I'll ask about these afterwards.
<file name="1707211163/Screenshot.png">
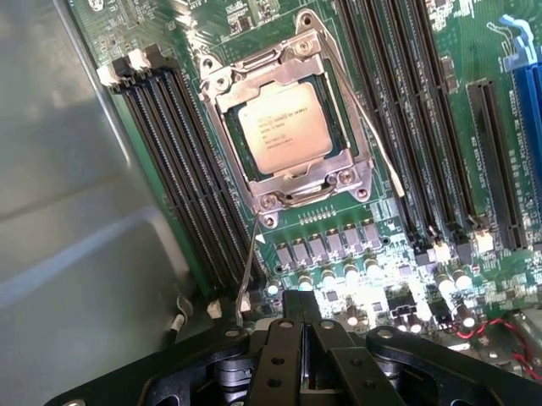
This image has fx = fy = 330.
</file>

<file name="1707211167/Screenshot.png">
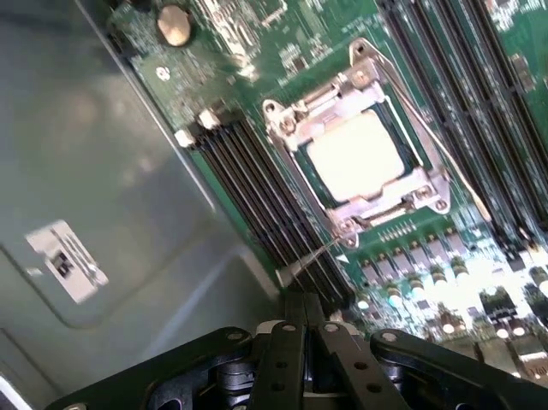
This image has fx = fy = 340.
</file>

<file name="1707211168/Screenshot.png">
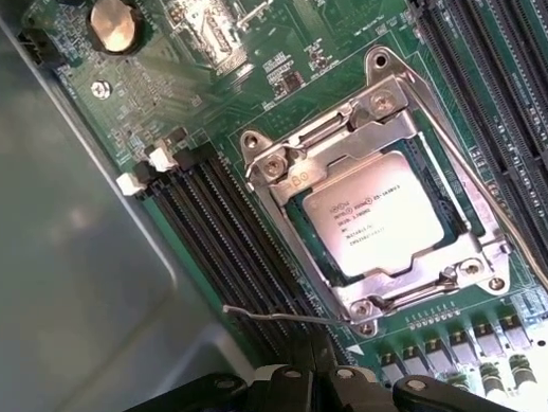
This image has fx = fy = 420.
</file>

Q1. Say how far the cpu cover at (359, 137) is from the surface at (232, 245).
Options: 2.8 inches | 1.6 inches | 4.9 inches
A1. 2.8 inches

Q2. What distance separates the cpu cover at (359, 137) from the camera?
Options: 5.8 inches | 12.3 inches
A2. 5.8 inches

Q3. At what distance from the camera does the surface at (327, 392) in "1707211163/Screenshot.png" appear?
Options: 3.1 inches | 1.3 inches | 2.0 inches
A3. 3.1 inches

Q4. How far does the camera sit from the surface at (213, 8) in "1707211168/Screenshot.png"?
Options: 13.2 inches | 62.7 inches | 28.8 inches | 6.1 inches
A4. 6.1 inches

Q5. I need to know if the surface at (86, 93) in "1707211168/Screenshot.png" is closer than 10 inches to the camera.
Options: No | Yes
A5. Yes

